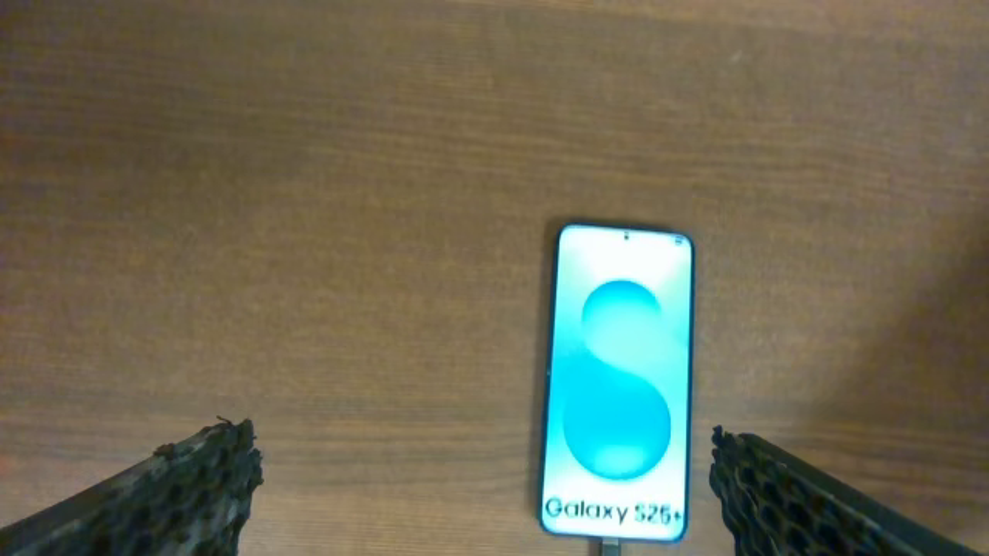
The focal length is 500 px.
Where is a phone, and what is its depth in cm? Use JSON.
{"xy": [615, 437], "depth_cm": 25.6}
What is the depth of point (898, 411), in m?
0.276
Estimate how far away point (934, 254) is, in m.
0.292
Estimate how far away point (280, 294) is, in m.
0.265
